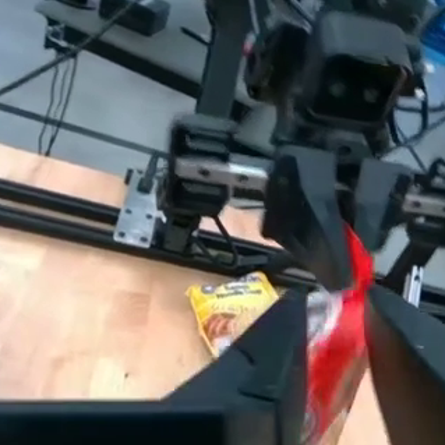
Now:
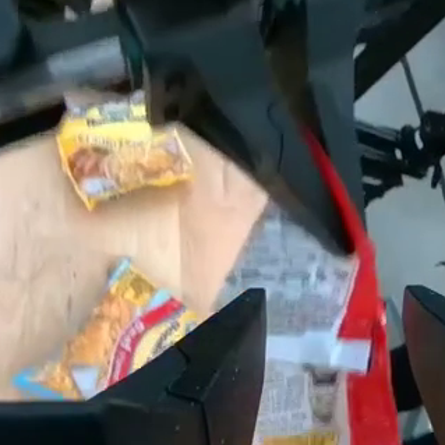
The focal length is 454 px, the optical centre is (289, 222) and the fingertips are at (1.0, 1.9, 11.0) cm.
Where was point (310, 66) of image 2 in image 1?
[356, 193]
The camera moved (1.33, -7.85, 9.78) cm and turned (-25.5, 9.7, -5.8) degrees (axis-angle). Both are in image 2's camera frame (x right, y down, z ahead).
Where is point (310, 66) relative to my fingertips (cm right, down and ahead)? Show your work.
In image 1: (356, 193)
Lens distortion: small
Without the rotation = (356, 193) rotated by (25.5, -9.7, 5.8) degrees = (295, -25)
Disparity in y = -25 - 66 = -91 px
Pixels from centre = -25 - 222 = -247 px
Depth = (focal length * move down - pixels from centre * move ahead) / disparity = (454 * (-7.85) - (-247) * 9.78) / (-91) = (-3563.9 - (-2415.66)) / (-91) = -1148.24 / (-91) = 12.6 cm
Right of the camera = (x - centre x) * depth / focal length = (310 - 289) * 12.6 / 454 = 0.6 cm
Down from the camera = (y - centre y) * depth / focal length = (66 - 222) * 12.6 / 454 = -4.3 cm
Offset = (right, down, depth) - fingertips = (0.6, -4.3, 12.6) - (1.0, 1.9, 11.0) = (-0.4, -6.2, 1.6) cm
If I closed now, would that point be between the fingertips? no
